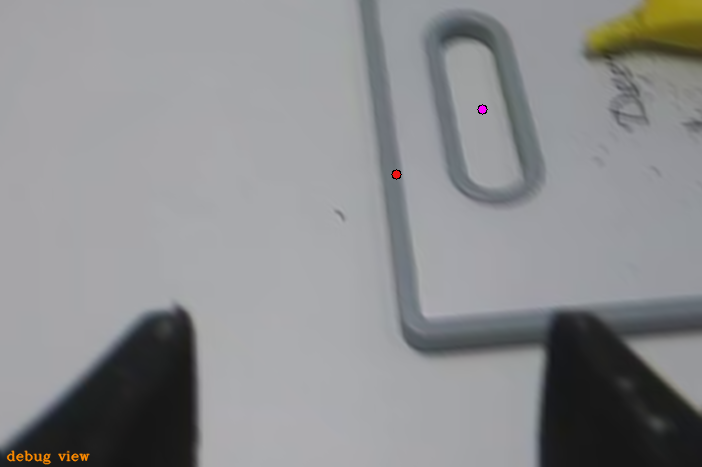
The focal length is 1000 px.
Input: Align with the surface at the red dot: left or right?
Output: right
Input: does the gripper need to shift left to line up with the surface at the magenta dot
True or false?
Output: false
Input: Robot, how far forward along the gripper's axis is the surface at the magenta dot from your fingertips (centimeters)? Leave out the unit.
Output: 31.6
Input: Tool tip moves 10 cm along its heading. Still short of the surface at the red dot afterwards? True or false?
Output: true
